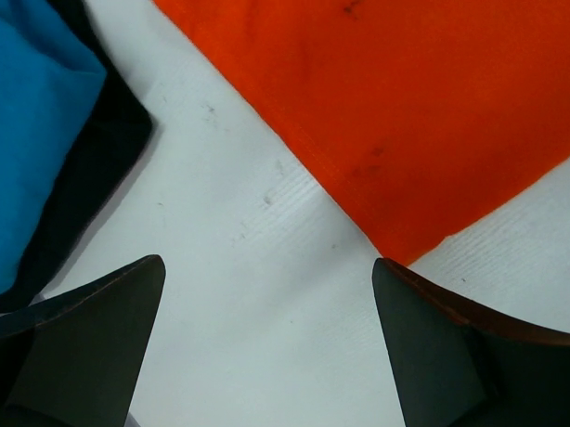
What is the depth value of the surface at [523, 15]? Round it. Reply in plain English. The surface at [523, 15] sits about 0.21 m away.
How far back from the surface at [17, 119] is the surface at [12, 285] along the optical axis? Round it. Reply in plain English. The surface at [12, 285] sits 0.08 m further back.
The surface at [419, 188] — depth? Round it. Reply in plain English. 0.25 m from the camera.
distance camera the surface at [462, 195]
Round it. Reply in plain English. Close to 0.24 m.
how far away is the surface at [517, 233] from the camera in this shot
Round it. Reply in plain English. That's 0.24 m.
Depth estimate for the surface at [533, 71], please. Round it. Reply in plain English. Close to 0.22 m.
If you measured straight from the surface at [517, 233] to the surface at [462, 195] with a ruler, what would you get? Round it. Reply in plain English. I'd say 0.04 m.
